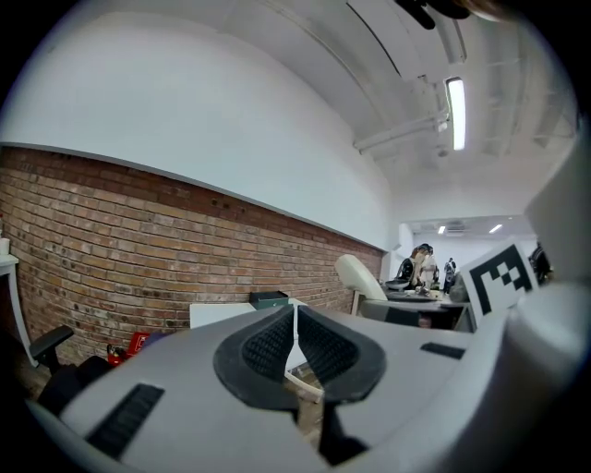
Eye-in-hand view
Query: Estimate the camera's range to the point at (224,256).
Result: Close to 0.835 metres.
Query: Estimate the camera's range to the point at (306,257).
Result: Close to 1.297 metres.
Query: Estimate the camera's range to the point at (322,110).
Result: Close to 1.361 metres.
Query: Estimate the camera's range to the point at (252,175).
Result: Close to 0.809 metres.
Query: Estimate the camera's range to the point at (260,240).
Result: Close to 1.006 metres.
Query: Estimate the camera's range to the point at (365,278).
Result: Close to 0.179 metres.
